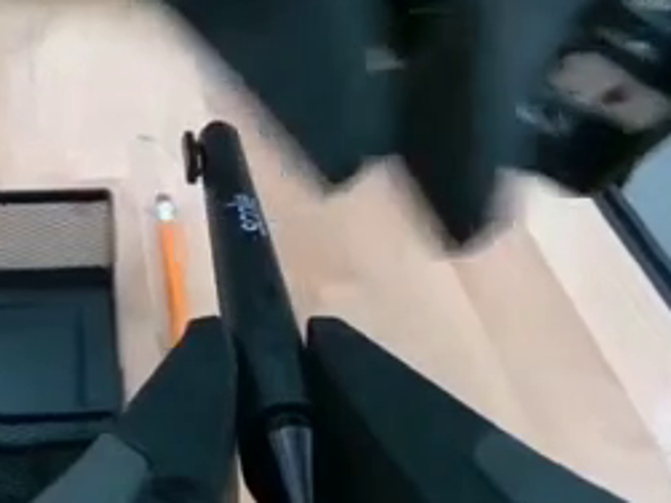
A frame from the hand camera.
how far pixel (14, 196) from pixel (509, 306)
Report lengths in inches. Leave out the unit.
8.6

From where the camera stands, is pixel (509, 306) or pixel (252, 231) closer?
pixel (252, 231)

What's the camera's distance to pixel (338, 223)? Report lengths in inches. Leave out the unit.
16.5

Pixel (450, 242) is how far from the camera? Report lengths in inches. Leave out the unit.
5.5

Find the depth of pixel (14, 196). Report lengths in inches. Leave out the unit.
12.7

